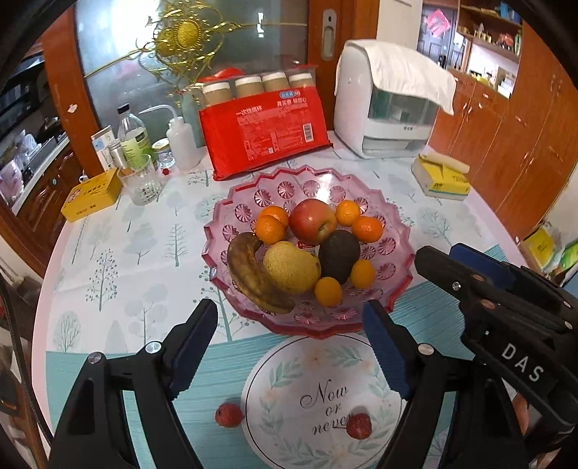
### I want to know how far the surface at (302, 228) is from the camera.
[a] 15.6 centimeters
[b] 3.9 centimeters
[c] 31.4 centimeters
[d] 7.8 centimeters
c

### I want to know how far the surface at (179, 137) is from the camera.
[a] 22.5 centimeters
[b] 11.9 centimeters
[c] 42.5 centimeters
c

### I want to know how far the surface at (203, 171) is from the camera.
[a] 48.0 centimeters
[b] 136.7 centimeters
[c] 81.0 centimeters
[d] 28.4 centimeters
a

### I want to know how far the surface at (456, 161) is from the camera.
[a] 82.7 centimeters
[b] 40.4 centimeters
b

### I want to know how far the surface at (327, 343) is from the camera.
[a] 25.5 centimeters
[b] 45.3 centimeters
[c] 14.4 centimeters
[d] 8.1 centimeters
a

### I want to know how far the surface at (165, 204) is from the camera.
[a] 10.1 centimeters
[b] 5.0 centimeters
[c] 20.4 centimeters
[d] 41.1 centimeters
d

